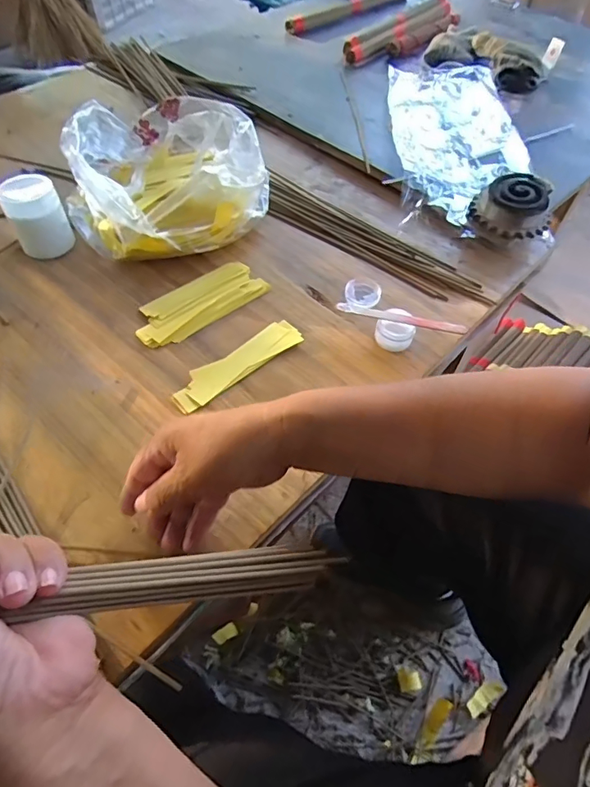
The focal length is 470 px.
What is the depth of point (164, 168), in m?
0.497
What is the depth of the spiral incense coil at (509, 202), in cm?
53.1
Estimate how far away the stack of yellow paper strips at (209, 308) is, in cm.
48.0
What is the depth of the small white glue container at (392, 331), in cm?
45.5
